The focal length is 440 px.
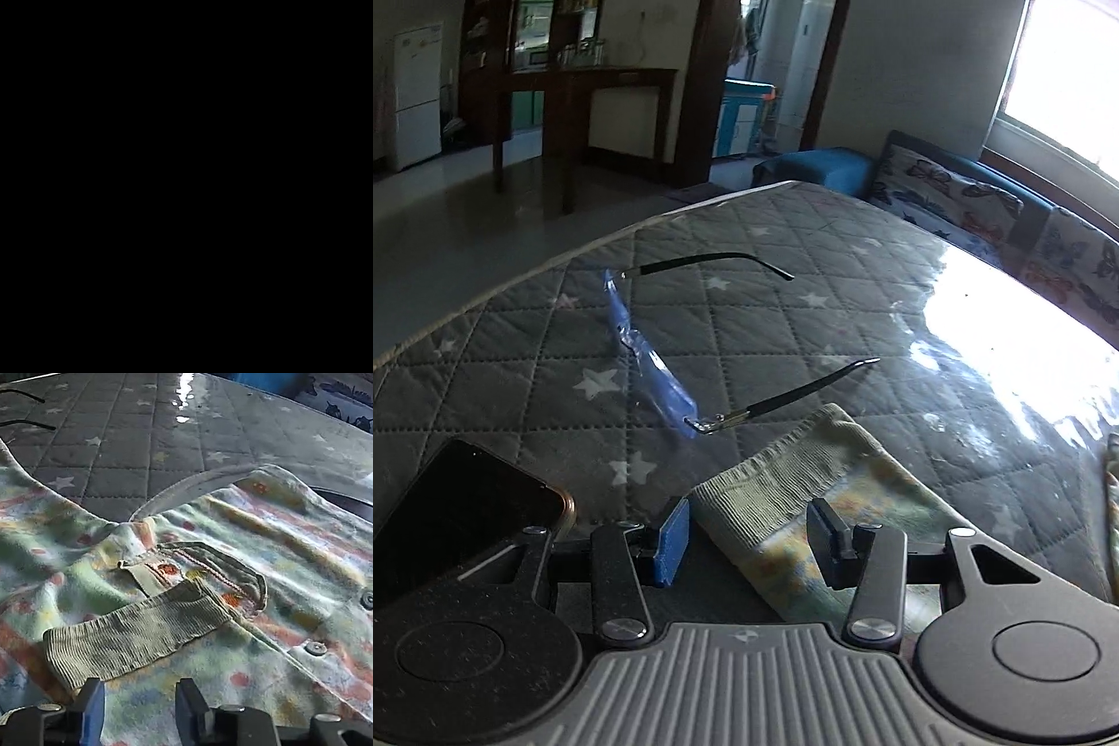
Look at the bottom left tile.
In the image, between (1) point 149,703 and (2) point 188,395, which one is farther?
(2) point 188,395

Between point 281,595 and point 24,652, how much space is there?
162mm

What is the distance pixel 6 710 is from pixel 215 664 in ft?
0.34

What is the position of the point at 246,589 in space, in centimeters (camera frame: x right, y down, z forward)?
(3.9, 1.9, 27.9)

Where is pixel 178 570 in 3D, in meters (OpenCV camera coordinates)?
(-0.006, 0.007, 0.284)

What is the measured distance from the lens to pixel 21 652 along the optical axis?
0.20m

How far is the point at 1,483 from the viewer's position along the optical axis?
35.5 centimetres

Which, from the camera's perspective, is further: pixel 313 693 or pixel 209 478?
pixel 209 478

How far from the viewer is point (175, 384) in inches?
26.40

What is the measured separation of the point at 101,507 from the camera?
0.34 metres

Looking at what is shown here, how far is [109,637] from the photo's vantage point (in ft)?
0.71

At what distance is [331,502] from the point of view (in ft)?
1.31

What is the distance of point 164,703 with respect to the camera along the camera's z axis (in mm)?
190

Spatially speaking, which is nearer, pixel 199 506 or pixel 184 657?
pixel 184 657

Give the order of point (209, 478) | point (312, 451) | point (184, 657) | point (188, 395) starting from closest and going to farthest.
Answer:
1. point (184, 657)
2. point (209, 478)
3. point (312, 451)
4. point (188, 395)

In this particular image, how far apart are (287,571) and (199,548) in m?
0.06

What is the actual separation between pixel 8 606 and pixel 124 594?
6.6 cm

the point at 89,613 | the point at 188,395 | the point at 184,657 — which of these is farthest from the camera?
the point at 188,395

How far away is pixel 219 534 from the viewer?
33.3 centimetres

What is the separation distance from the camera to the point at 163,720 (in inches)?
7.20

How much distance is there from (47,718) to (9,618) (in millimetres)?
142

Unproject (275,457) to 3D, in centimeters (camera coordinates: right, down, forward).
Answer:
(9.8, -11.1, 46.3)

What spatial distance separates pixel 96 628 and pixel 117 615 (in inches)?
0.57
